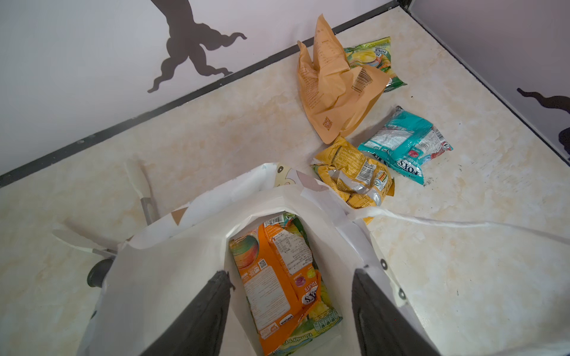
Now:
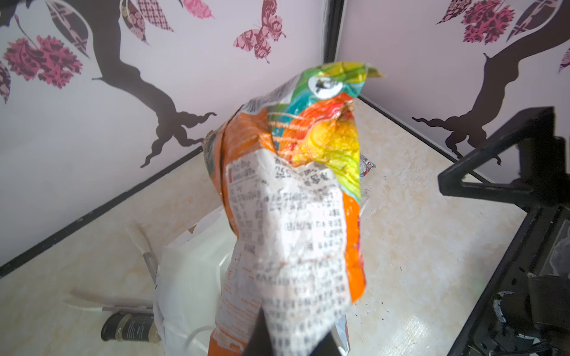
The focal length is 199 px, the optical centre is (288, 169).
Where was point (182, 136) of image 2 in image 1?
[200, 59]
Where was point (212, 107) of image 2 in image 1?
[240, 26]
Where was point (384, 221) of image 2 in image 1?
[446, 225]
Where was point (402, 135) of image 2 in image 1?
[497, 112]
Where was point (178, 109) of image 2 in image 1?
[196, 19]
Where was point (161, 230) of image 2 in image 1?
[165, 174]
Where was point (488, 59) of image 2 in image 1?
out of view
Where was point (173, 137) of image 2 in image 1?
[188, 59]
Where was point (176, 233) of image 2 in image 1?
[181, 181]
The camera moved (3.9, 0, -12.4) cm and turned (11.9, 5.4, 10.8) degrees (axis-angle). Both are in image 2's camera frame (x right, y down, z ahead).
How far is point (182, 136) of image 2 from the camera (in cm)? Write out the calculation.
Same point in image 1: (200, 59)
Lens distortion: small, but non-square pixels can throw off triangulation
Estimated depth ≈ 59.9 cm
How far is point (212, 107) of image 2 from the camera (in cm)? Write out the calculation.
Same point in image 1: (240, 26)
Lens distortion: small, but non-square pixels can throw off triangulation
Estimated depth ≈ 61.2 cm
